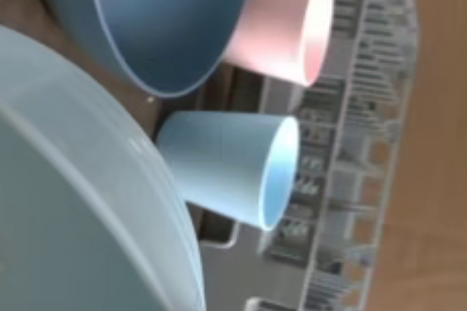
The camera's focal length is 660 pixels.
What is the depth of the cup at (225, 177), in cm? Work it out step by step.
Real span ≈ 6.5 cm
Opposite edges: (223, 214), (229, 113)
Apparent span = sqrt((229 - 223)^2 + (214 - 113)^2) = 101 px
Depth = focal length * real span / apparent span = 660 * 6.5 / 101 = 42.5 cm
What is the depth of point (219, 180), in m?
0.416
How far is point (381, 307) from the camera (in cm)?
110.0
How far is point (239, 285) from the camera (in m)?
0.540
